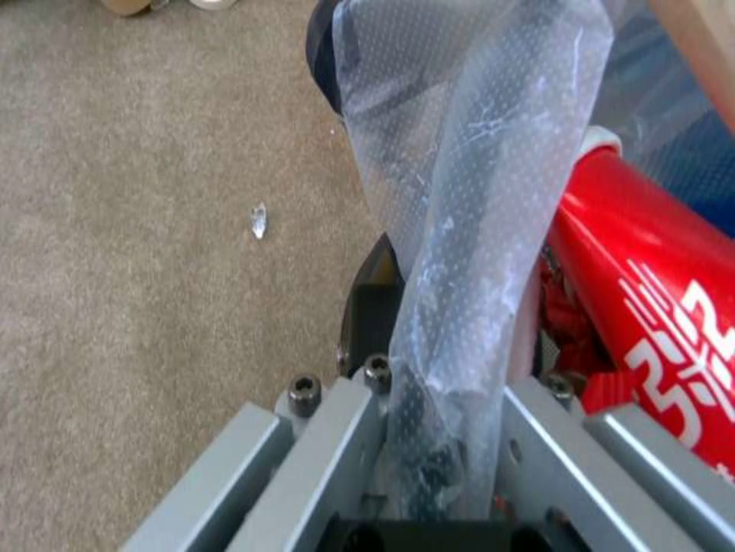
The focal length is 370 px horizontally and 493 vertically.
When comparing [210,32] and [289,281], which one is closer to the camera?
[289,281]

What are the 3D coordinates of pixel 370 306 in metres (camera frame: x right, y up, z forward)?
(0.001, -0.007, 0.124)

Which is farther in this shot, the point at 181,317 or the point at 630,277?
the point at 181,317

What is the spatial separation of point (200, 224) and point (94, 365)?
6.54 inches

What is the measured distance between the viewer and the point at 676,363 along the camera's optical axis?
88mm

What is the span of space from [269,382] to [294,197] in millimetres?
188

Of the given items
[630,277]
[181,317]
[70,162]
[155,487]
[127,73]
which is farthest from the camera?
[127,73]

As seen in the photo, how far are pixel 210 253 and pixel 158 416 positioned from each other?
0.502 feet

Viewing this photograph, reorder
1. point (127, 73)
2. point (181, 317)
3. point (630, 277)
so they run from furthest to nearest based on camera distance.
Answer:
point (127, 73)
point (181, 317)
point (630, 277)

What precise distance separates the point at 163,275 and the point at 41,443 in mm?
172

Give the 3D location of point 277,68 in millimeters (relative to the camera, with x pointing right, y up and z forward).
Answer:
(-139, 245, 578)

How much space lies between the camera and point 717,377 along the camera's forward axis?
0.08 metres

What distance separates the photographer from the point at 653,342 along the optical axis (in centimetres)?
9.0

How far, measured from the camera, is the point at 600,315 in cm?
9.8

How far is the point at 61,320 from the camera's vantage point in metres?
0.42

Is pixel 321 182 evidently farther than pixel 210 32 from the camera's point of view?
No

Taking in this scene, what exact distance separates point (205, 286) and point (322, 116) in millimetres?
249

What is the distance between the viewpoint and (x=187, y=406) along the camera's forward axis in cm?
40.1

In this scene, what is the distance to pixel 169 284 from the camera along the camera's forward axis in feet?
1.46

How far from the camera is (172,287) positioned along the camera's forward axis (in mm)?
445

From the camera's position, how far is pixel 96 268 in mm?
445

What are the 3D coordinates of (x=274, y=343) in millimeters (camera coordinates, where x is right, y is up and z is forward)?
(-107, -56, 432)

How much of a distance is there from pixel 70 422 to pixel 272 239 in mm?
259
